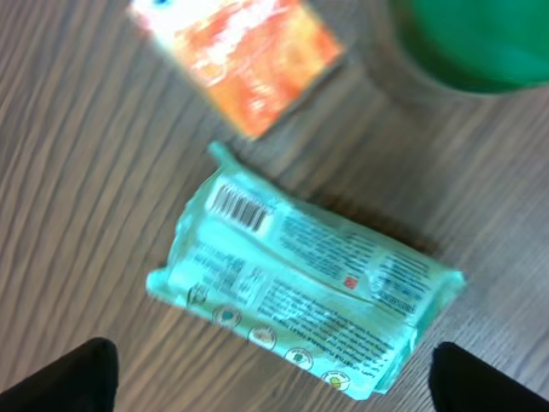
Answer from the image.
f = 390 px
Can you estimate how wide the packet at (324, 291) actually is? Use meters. 0.066 m
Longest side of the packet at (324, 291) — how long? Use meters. 0.121 m
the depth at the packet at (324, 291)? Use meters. 0.173 m
